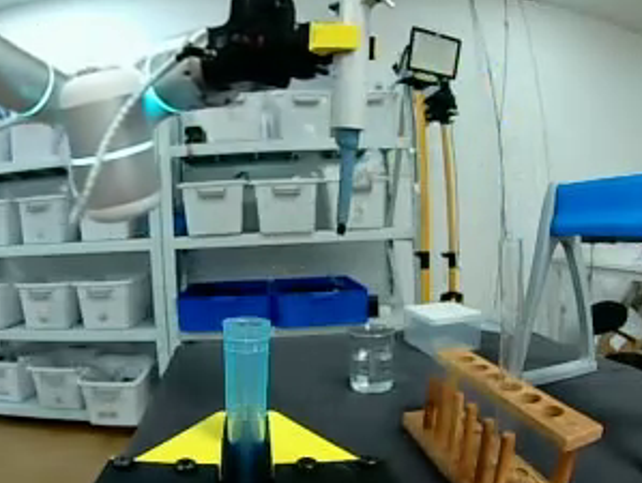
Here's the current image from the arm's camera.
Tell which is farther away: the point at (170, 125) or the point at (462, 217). the point at (462, 217)
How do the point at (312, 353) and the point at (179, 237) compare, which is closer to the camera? the point at (312, 353)
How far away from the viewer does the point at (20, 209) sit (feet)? 6.1 ft
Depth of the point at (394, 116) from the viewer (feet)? 6.9 ft
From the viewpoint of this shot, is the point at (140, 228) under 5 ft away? no
